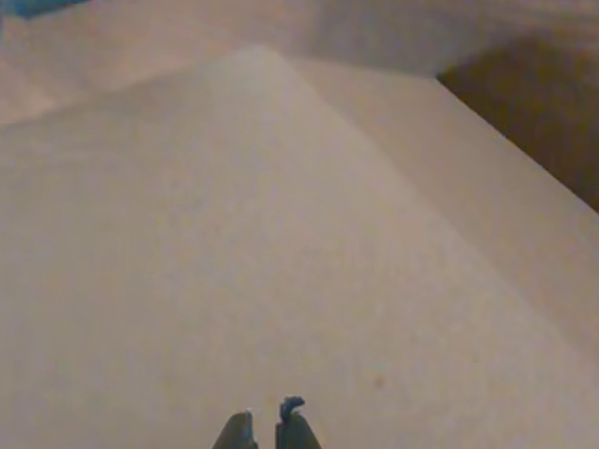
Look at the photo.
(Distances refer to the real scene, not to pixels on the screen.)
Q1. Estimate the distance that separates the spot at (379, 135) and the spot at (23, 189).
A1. ~0.115 m

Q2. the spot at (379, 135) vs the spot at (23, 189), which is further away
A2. the spot at (379, 135)

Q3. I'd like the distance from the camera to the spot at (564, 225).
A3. ~0.207 m

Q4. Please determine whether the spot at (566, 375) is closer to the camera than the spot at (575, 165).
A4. yes

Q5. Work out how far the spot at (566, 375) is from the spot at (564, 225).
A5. ~0.079 m

